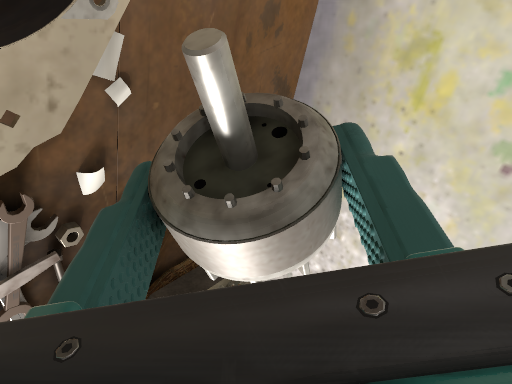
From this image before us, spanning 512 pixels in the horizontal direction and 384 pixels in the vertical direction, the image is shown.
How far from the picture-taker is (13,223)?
0.616ft

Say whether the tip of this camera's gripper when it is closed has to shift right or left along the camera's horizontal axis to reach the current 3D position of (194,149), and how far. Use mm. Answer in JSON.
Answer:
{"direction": "left", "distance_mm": 19}

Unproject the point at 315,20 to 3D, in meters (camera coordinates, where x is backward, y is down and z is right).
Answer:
(-0.365, -0.165, 0.057)

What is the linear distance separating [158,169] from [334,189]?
59mm

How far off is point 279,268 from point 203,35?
7.5 cm

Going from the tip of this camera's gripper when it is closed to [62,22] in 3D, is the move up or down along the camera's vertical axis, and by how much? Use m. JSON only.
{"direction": "up", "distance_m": 0.050}

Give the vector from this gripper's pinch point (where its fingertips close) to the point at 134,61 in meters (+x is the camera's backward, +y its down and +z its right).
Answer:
(-0.058, -0.061, -0.064)

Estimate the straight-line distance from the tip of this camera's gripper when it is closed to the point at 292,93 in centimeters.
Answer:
22.2

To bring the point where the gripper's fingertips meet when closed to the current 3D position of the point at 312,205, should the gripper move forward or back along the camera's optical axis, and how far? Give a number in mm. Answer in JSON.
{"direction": "back", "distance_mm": 39}

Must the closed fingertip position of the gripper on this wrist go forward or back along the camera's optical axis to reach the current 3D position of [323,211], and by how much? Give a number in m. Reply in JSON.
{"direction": "back", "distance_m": 0.033}

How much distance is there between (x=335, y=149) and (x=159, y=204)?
2.38 inches

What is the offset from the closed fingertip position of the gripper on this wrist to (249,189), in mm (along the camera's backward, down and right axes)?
(30, 10, 1)

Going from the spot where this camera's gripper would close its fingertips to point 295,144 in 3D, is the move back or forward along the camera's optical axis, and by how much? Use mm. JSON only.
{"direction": "back", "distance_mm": 22}

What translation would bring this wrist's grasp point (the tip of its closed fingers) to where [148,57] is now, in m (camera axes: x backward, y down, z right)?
(-0.064, -0.066, -0.058)

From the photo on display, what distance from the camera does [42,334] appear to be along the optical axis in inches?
2.65

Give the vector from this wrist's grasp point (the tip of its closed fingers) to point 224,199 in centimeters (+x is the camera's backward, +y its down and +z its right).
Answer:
(4.2, 1.3, -0.6)

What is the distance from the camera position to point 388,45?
33.1 cm

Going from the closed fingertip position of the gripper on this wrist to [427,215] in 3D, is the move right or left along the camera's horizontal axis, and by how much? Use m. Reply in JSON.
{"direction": "right", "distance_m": 0.044}

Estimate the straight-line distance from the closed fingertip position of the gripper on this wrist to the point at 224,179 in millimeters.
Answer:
27

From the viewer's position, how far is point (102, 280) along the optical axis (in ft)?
0.32
